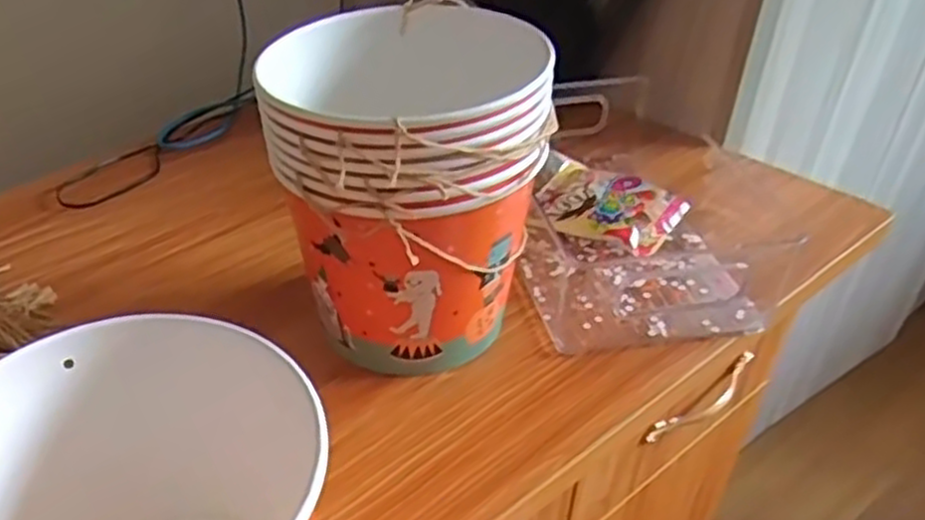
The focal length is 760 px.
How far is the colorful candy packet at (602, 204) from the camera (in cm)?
61.2
